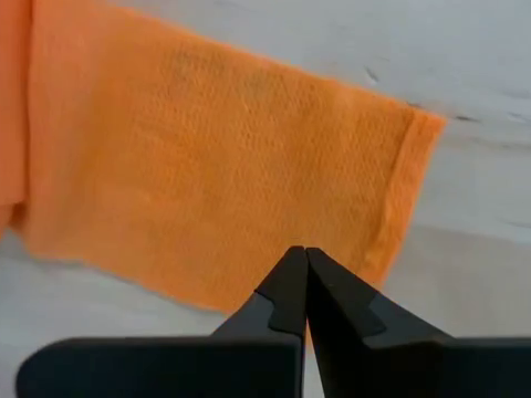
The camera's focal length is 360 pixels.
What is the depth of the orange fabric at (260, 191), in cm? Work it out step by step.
Physical span ≈ 15.0 cm
Edges: (27, 114), (402, 238)
Apparent span = √((402 - 27)² + (238 - 114)²) = 395 px
Depth = focal length × physical span / apparent span = 360 × 15.0 / 395 = 13.7 cm
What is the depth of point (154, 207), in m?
0.141
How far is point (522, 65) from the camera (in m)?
0.117
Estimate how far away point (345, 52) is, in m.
0.122
